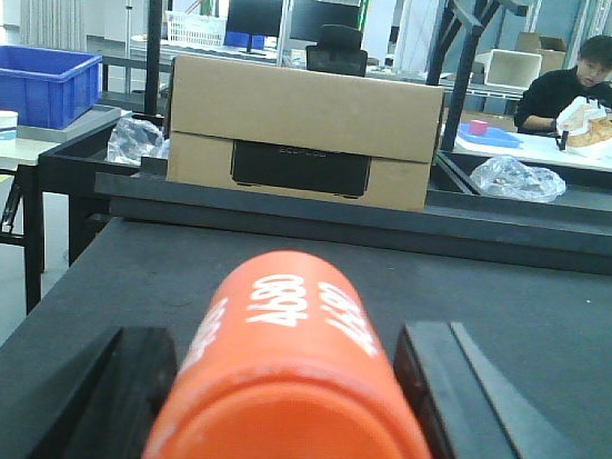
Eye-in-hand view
> Quick one: depth of pixel (281, 405)? (in centimetres)
8.6
> If you stretched a string from the cardboard box at (306, 128) straight to pixel (330, 97), how long would it be? (in centimetres)
6.5
> How much distance separates the camera from the cardboard box at (306, 128)? (in centimetres)
92.2
> From the camera, how far is pixel (415, 266)? (in centimetres)
93.5
> What's the distance to pixel (33, 232) from the camera position? (in centimetres)
136.7
